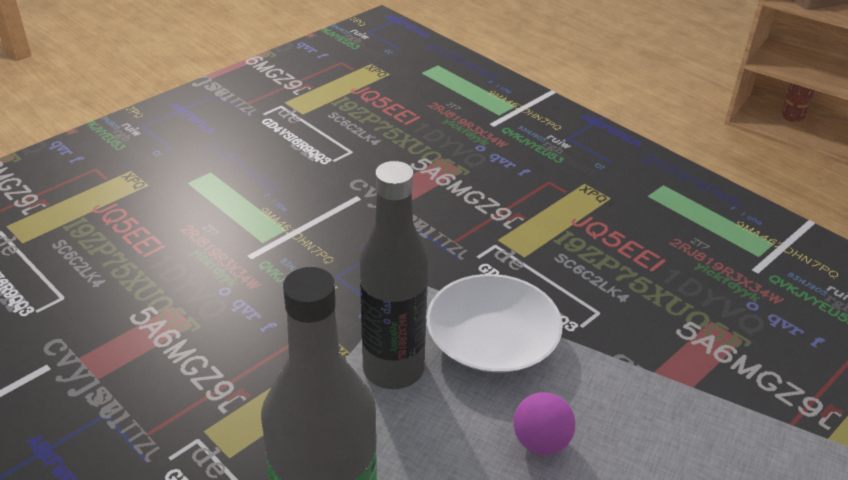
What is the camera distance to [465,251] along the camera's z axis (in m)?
1.018

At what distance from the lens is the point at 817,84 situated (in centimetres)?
223.6

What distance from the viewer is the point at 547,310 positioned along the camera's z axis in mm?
918

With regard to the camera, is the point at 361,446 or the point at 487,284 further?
the point at 487,284

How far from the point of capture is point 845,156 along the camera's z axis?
230.5 centimetres

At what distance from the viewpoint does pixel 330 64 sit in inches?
52.23

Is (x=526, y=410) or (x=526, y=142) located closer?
(x=526, y=410)

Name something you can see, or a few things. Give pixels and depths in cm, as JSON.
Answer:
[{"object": "bottle", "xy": [393, 285], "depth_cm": 77.5}, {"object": "ball", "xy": [544, 423], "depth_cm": 77.5}]

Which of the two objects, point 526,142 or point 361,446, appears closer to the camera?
point 361,446

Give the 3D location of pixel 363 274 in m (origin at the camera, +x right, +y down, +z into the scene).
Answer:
(-0.052, 0.030, 0.787)

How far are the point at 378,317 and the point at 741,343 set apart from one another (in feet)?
1.248

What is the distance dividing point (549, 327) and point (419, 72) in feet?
1.776

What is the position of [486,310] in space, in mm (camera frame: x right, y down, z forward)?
(64, 72, 939)

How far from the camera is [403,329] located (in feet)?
2.662

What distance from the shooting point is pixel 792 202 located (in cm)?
217.2

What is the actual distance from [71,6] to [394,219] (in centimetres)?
246.9

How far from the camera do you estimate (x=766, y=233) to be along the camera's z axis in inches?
41.54

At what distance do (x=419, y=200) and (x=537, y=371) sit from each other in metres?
0.291
